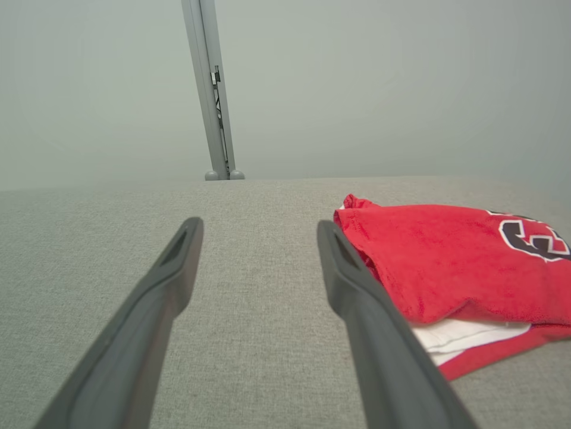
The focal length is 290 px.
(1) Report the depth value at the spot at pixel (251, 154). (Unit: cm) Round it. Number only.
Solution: 75
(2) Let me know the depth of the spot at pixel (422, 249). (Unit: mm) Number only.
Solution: 266
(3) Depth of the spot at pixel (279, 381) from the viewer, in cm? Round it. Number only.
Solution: 20
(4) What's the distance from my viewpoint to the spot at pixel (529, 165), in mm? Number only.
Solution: 721
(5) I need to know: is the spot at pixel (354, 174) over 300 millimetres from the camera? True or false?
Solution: true
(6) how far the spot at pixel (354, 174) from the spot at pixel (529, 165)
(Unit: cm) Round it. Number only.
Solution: 41
